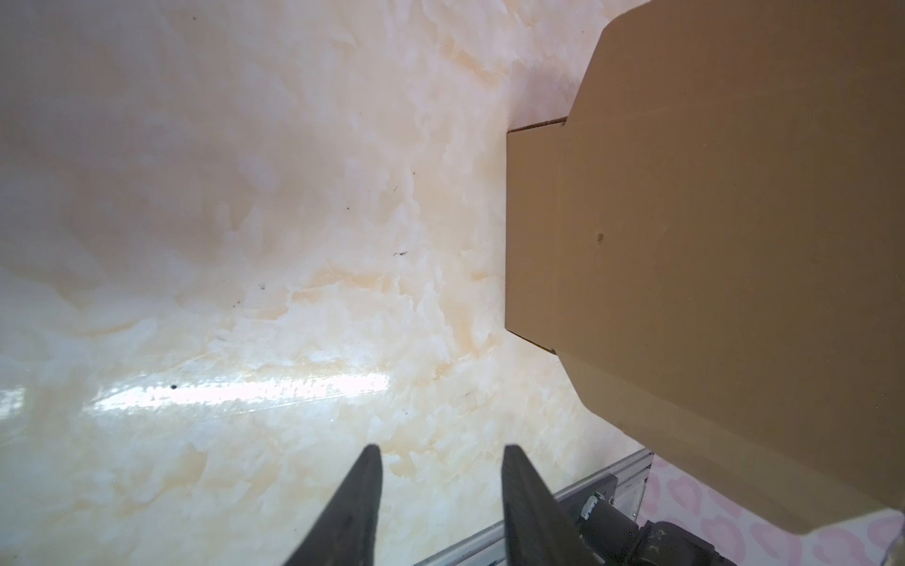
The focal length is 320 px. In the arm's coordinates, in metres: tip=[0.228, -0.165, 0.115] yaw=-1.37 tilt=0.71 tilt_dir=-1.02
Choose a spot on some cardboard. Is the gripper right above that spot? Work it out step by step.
Cardboard: at (705, 266)
Where the gripper would land: (314, 342)
Error right in the picture: about 0.123 m
Error up in the picture: about 0.045 m
Picture right, in the arm's axes = (cos(yaw), sin(yaw)) = (cos(-1.37), sin(-1.37)) = (0.199, -0.980)
Picture up, in the arm's axes = (-sin(yaw), cos(yaw)) = (0.980, 0.199)
Move = error right * picture right + error up * picture up = 0.123 * (0.199, -0.980) + 0.045 * (0.980, 0.199) = (0.069, -0.112) m
Target = tip + move = (0.228, -0.165) + (0.069, -0.112) = (0.297, -0.277) m
Length of the move = sqrt(0.069^2 + (-0.112)^2) = 0.132 m
Lined up (within 0.02 m)? 0.132 >= 0.02, so no
